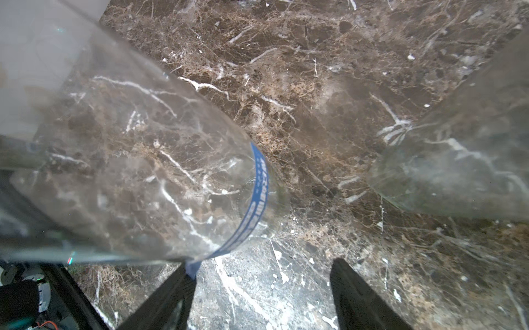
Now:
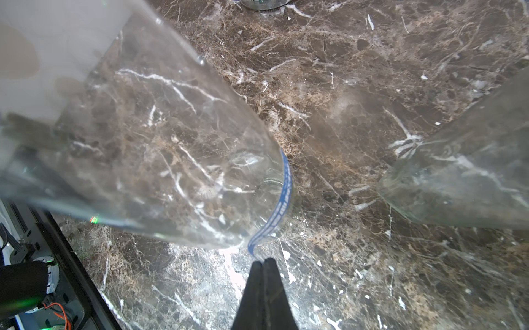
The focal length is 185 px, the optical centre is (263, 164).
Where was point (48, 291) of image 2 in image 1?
[40, 310]
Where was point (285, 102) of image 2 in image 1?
[268, 95]
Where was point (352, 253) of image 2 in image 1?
[344, 248]
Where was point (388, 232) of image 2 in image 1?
[380, 223]
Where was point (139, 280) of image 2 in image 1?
[132, 291]
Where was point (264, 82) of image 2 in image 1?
[245, 76]
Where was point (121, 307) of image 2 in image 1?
[116, 319]
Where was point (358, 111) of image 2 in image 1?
[343, 99]
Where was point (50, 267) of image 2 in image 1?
[40, 285]
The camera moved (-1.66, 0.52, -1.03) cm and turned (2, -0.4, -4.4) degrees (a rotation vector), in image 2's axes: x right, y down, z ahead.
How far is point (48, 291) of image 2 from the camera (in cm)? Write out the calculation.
Match in image 1: (40, 310)
Lens distortion: small, but non-square pixels can throw off triangulation
Estimated depth: about 26.8 cm
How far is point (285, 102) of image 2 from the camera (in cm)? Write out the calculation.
Match in image 1: (268, 95)
Lens distortion: small
With the camera's turn undone = (268, 95) rotated by (-2, 0.4, 4.4) degrees = (274, 103)
Disparity in x = 274 - 285 = -11 px
Pixels from centre = 274 - 263 = 11 px
Depth = (focal length * move right - pixels from centre * move ahead) / disparity = (185 * (-1.66) - 11 * (-1.03)) / (-11) = (-307.1 - (-11.33)) / (-11) = -295.77 / (-11) = 26.9 cm
